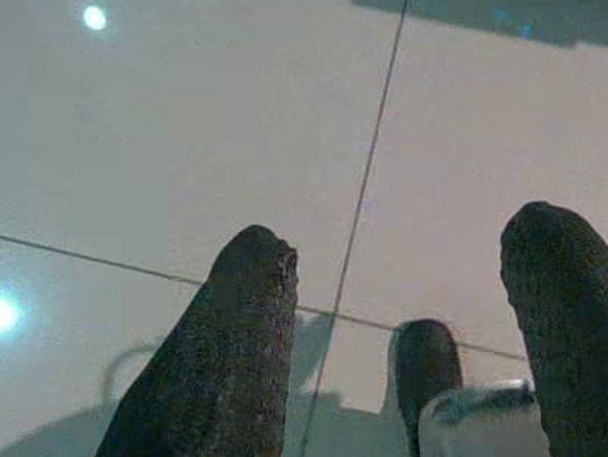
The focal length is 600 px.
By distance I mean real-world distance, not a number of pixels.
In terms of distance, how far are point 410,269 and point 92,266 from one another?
1.128 ft

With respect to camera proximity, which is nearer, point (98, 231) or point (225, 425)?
point (225, 425)

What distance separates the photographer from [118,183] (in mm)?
673

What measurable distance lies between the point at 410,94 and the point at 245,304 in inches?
23.90

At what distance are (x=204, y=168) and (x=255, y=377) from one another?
1.987 feet

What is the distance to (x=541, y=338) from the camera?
0.273 feet

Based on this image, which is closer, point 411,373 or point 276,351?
point 276,351

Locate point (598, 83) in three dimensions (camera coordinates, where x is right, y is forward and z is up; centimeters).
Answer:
(32.9, 62.2, 16.1)

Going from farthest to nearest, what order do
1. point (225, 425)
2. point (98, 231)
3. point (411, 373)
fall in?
point (98, 231) → point (411, 373) → point (225, 425)

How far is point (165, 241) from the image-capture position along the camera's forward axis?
654 millimetres

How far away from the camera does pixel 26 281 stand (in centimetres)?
66.4

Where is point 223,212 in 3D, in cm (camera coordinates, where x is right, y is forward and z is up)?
(-8.7, 65.3, 1.7)

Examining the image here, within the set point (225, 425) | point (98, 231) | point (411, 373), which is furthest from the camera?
point (98, 231)

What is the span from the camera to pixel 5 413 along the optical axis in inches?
25.30

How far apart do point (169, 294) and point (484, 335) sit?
335mm

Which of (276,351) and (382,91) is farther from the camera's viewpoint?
(382,91)

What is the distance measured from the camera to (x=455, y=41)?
25.60 inches

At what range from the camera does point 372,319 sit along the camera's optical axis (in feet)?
2.02

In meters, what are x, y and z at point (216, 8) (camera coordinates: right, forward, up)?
(-0.103, 0.696, 0.260)

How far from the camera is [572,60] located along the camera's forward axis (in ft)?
2.06

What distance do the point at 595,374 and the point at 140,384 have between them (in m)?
0.05

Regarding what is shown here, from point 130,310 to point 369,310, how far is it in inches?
9.99

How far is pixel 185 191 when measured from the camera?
26.05 inches
